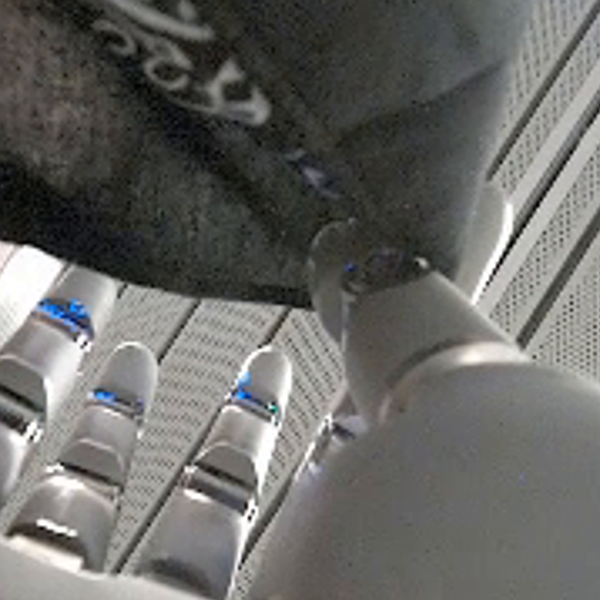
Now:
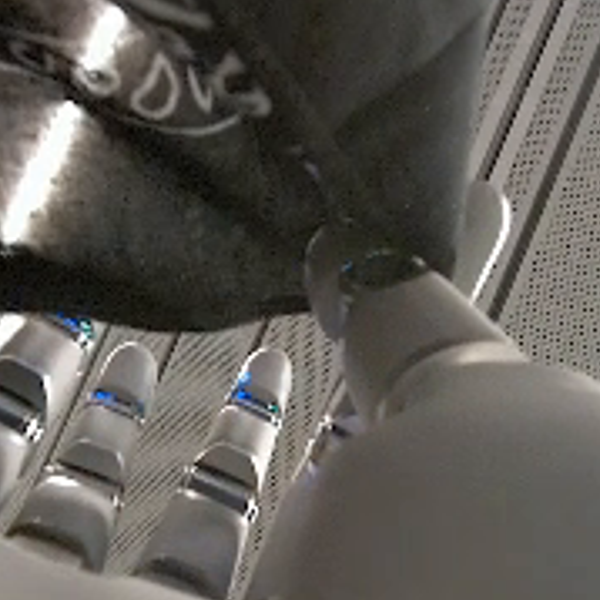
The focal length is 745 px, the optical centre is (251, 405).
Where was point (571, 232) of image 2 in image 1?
out of view
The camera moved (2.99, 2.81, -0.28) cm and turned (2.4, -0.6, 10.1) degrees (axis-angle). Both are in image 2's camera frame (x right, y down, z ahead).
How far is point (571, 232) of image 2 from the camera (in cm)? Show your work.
Match in image 1: out of view, so can't triangulate
Depth by eye ≈ 107.7 cm
